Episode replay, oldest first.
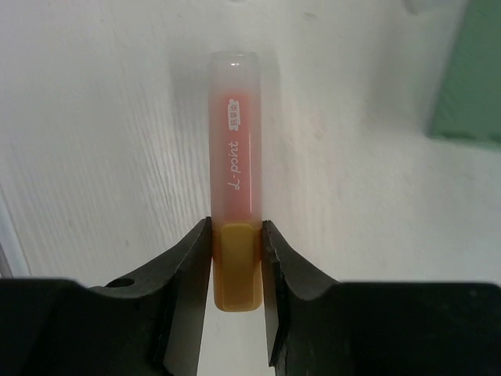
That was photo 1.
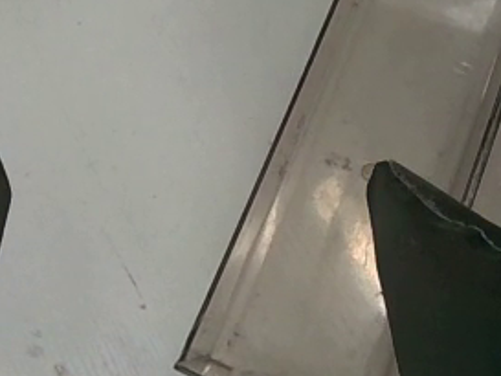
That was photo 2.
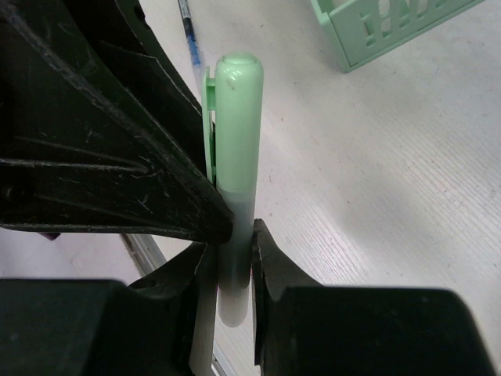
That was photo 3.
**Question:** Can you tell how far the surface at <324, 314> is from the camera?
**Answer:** around 0.032 m

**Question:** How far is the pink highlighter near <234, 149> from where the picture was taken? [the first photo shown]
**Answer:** around 0.134 m

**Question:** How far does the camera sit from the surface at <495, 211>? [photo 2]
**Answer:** around 0.340 m

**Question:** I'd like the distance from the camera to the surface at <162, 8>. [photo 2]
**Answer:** around 0.375 m

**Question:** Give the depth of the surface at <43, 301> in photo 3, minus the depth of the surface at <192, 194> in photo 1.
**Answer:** -0.179 m

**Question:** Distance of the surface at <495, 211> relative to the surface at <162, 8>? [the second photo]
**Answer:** around 0.196 m

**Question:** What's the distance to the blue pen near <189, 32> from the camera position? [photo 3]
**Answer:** around 0.323 m

